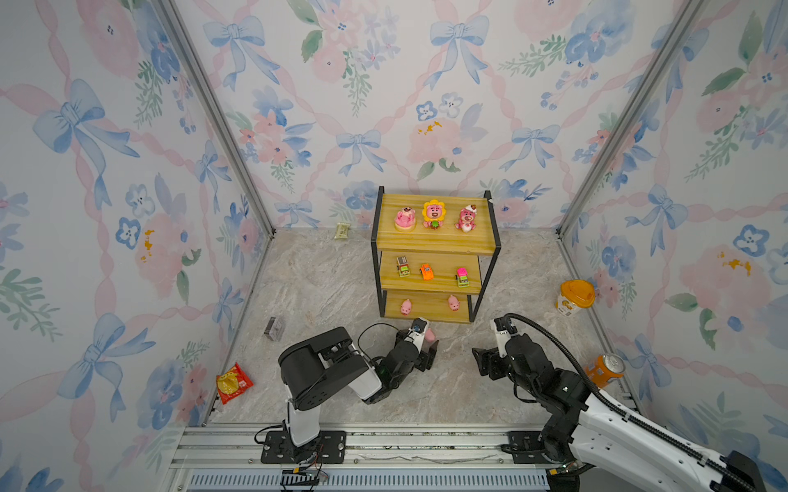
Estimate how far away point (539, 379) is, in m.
0.60
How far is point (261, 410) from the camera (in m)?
0.81
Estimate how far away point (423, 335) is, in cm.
79.9
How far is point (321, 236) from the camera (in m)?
1.21
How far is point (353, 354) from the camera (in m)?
0.55
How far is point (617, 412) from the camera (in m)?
0.52
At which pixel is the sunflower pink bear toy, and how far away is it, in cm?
(434, 211), 72.2 cm
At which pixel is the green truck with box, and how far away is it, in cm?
(402, 262), 85.5 cm
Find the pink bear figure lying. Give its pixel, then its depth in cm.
(466, 219), 71.6 cm
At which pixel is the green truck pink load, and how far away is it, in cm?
(462, 276), 83.7 cm
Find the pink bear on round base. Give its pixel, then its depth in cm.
(406, 220), 72.8 cm
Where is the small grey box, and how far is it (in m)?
(274, 329), 0.906 m
